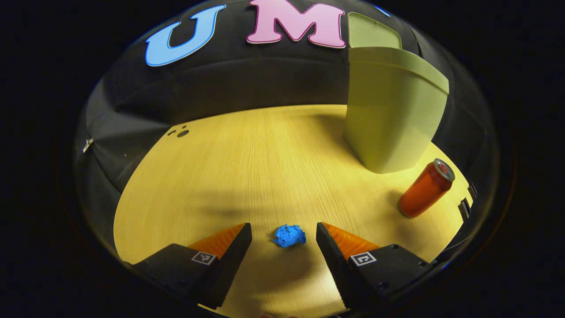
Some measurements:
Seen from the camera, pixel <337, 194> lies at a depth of 22.6cm.
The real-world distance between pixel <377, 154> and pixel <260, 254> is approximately 27.9cm.
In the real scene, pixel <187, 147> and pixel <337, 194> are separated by 41.2cm, point to point.
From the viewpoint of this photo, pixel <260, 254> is 14.8cm away.
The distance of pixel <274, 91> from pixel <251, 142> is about 27.1cm.
